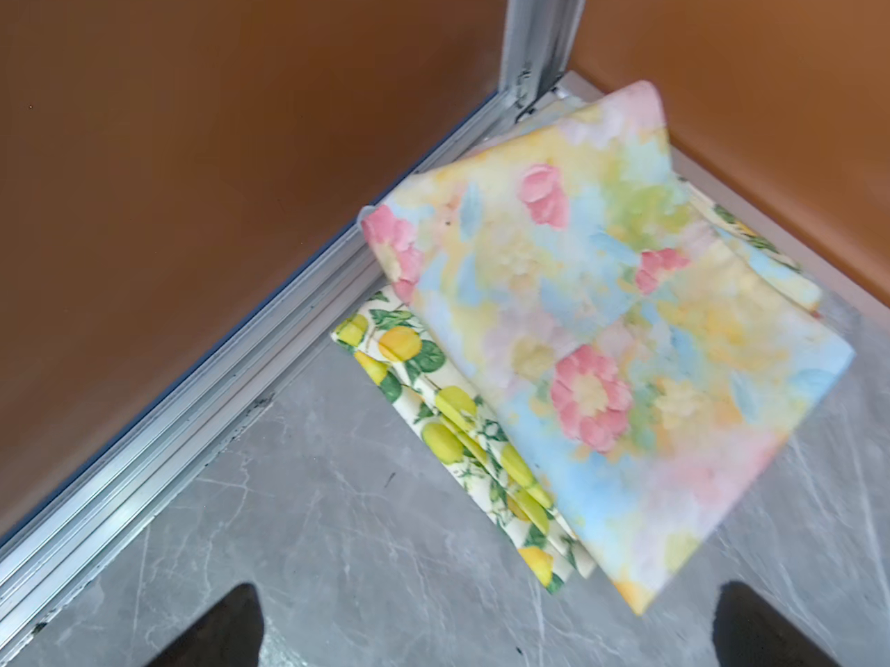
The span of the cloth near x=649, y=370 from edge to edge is 8.0in.
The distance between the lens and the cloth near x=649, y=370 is 9.6in.
